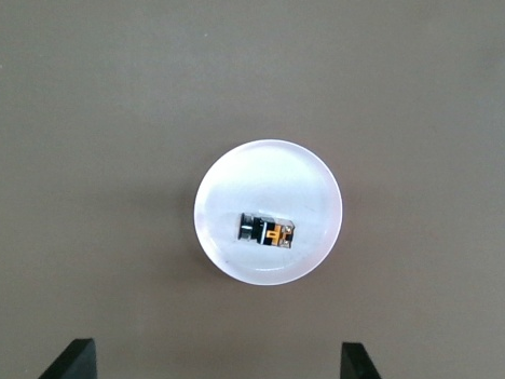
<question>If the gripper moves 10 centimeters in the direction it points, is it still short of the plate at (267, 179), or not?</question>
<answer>yes</answer>
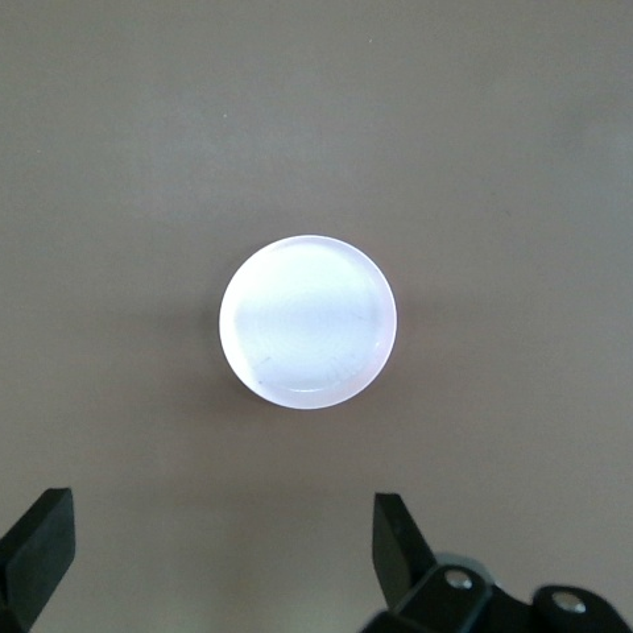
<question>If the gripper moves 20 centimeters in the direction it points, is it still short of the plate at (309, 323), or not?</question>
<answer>yes</answer>
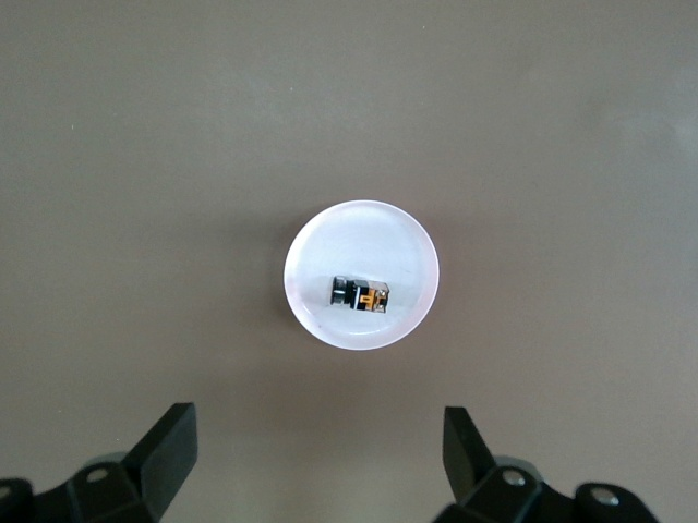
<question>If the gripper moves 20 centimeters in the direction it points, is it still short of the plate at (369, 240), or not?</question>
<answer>yes</answer>
